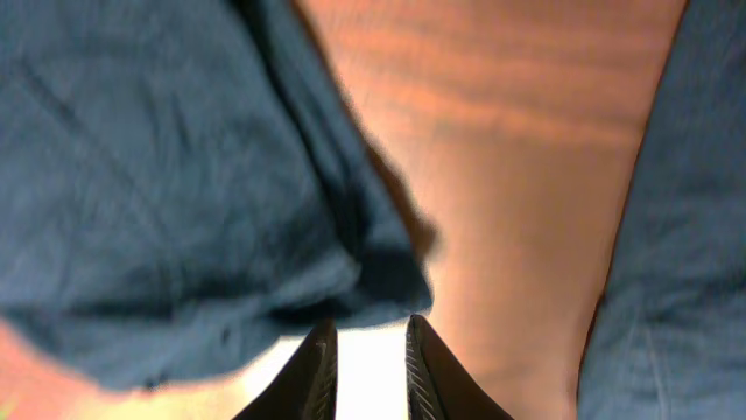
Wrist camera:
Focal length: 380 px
I need to move sideways to line up with the navy fabric @ <203, 229>, and the move is 112 mm to the left.
In the pointing direction, the distance still to close between the jaws and the navy fabric @ <203, 229> is 151 mm.
